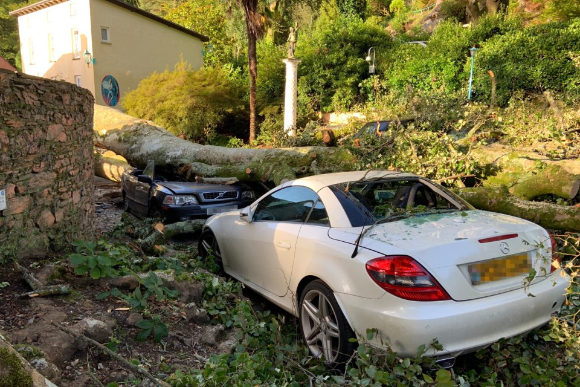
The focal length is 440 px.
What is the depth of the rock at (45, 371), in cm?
238.9
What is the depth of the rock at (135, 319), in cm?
335.9
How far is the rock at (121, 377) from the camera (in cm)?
264.6
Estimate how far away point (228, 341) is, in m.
3.521
